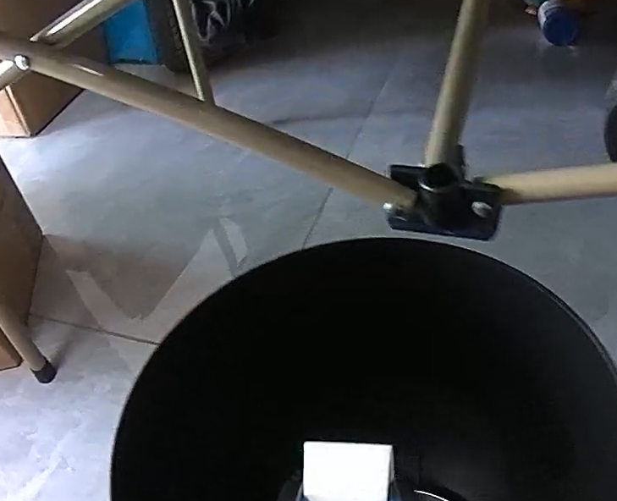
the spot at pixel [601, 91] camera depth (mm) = 863
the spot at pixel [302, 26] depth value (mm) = 1104
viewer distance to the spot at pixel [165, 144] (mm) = 896
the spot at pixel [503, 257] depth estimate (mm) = 659
